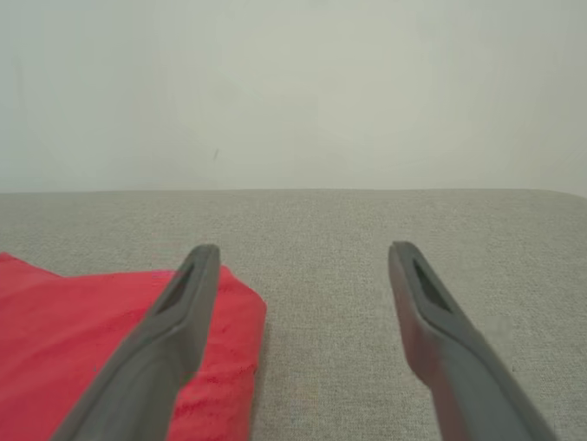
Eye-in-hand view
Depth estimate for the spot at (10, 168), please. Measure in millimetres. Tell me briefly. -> 691mm, roughly.
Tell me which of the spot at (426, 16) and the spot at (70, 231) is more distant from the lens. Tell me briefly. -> The spot at (426, 16) is farther.
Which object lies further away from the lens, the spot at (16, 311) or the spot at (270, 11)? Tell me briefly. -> The spot at (270, 11) is further.
